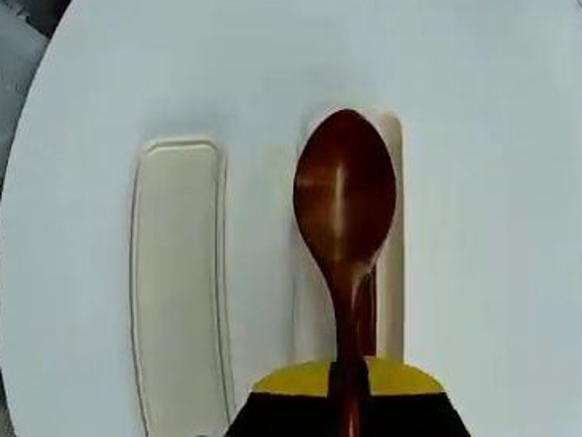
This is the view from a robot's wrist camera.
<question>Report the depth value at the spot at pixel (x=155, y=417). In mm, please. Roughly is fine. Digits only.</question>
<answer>154</answer>
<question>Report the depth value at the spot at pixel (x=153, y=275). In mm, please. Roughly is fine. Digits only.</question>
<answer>172</answer>
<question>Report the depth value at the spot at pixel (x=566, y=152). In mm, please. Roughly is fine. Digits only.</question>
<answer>186</answer>
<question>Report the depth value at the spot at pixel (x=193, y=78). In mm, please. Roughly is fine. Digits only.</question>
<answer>199</answer>
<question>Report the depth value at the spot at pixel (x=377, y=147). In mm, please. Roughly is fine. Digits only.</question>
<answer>134</answer>
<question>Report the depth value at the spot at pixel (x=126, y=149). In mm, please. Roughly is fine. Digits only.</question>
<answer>189</answer>
